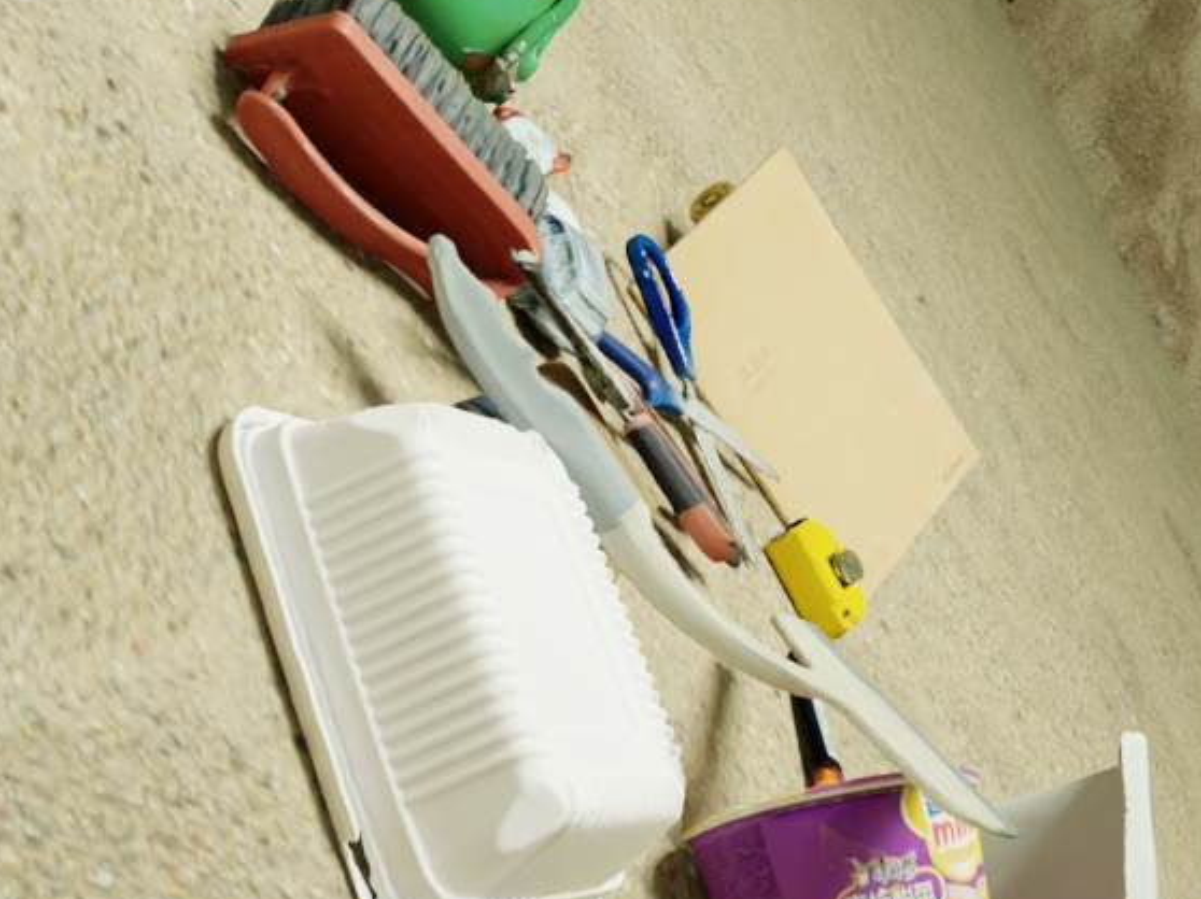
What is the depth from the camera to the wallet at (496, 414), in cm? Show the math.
Edges: (461, 398), (627, 576)
True span across the line of sight ≈ 9.2 cm
Span in the image = √((627 − 461)² + (576 − 398)²) = 243 px
Focal length ≈ 1970 px
Distance from the camera = focal length × true span / span in the image = 1970 × 9.2 / 243 = 74.6 cm
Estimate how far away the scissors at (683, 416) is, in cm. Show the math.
Edges: (631, 237), (742, 566)
True span across the line of sight ≈ 16.5 cm
Span in the image = √((742 − 631)² + (566 − 237)²) = 347 px
Distance from the camera = focal length × true span / span in the image = 1970 × 16.5 / 347 = 93.7 cm
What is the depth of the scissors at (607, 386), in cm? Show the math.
Edges: (518, 255), (733, 565)
True span across the line of sight ≈ 15.1 cm
Span in the image = √((733 − 518)² + (565 − 255)²) = 377 px
Distance from the camera = focal length × true span / span in the image = 1970 × 15.1 / 377 = 78.9 cm
